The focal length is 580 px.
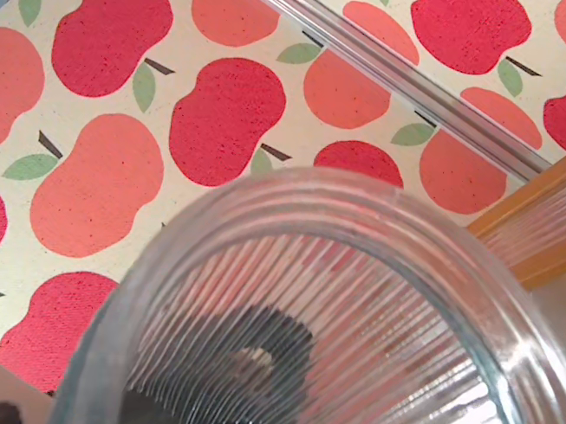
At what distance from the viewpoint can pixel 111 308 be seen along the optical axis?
8.4 centimetres

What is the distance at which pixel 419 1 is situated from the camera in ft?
2.261

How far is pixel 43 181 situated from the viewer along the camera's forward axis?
30.94 inches

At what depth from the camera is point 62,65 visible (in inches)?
31.91

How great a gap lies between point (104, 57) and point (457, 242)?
2.653 feet

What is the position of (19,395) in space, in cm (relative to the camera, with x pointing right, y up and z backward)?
(-9.8, -6.2, -23.4)

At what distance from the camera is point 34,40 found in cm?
81.0

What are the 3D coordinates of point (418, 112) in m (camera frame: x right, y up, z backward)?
(0.203, 0.142, -0.852)

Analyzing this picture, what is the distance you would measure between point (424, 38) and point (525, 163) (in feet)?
0.757

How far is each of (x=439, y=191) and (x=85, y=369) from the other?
2.633 feet

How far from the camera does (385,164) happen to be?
83.7 cm

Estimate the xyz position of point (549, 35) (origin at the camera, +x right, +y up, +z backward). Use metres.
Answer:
(0.291, 0.180, -0.605)

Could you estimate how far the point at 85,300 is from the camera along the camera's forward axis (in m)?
0.773

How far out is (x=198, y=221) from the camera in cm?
9.0

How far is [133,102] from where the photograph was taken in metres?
0.814
